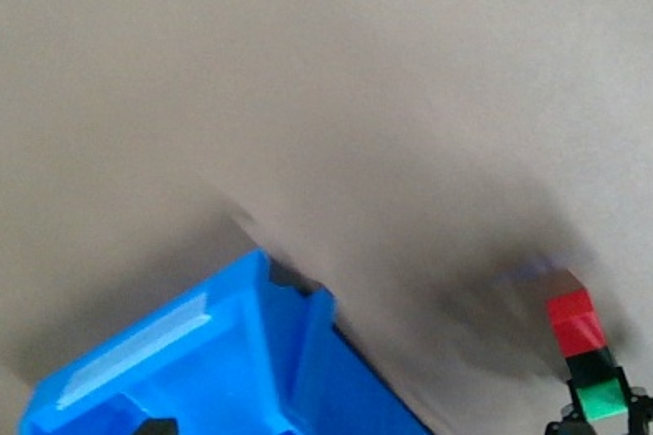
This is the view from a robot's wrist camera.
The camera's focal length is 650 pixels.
(1) If the robot picked up the blue bin at pixel 258,319, which horizontal direction would it need to carry it to reach the red cube at pixel 574,319?
Solution: right
(2) Is the red cube at pixel 574,319 less wide than 2.9in? (Y/N)
Solution: Y.
(3) To get to the blue bin at pixel 258,319, what vertical direction in the photo does the green cube at pixel 600,397 need to move in?
Solution: up
(4) Which direction, right or left, would a robot push the blue bin at pixel 258,319 to get it to the green cube at pixel 600,397?
Solution: right
(5) In the image, going from the green cube at pixel 600,397 to the red cube at pixel 574,319, is the direction up or down?
Solution: up
